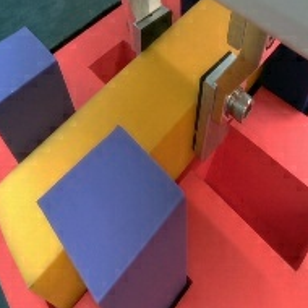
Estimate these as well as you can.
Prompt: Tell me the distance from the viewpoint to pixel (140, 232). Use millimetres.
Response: About 61 mm

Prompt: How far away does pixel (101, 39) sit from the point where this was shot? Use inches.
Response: About 8.1 in

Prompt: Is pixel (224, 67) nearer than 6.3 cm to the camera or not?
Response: No

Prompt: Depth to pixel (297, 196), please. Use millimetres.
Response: About 135 mm

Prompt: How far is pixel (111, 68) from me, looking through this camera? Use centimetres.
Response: About 20.8 cm

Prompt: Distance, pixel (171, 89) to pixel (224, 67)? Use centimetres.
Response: About 2.5 cm

